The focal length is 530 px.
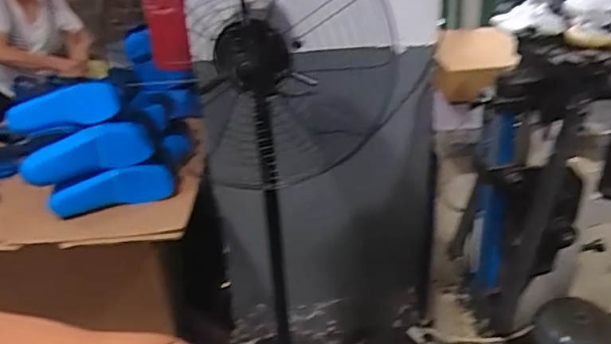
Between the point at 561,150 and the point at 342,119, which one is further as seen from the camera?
the point at 342,119

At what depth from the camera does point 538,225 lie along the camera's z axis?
103.9 cm

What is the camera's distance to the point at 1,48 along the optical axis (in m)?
2.24

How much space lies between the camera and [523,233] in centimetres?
107.6

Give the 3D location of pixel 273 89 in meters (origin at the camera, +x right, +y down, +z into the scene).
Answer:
(-0.063, -0.164, 1.053)

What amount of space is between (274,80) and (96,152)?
0.55 m

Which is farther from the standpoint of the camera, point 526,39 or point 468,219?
point 468,219

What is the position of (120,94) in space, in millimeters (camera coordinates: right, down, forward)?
(-480, -202, 1379)

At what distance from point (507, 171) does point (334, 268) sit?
0.71m

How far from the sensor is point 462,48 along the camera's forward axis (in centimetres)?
133.5

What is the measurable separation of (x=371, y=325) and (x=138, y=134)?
0.94 m

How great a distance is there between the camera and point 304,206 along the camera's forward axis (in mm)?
1470

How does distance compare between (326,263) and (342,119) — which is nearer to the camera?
(342,119)

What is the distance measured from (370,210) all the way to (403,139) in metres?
0.23

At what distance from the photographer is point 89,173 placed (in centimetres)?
130.8

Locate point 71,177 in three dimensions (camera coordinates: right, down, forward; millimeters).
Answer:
(-577, 13, 1308)

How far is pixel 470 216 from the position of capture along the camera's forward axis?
1255mm

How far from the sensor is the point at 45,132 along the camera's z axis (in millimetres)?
1376

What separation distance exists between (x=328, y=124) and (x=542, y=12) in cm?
146.4

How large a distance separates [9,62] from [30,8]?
1.441 feet

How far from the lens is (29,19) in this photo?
2522 millimetres

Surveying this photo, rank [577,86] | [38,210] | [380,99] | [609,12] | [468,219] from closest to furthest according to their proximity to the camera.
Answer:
[577,86]
[380,99]
[468,219]
[38,210]
[609,12]

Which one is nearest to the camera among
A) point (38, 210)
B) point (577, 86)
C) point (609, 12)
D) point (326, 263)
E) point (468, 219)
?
point (577, 86)
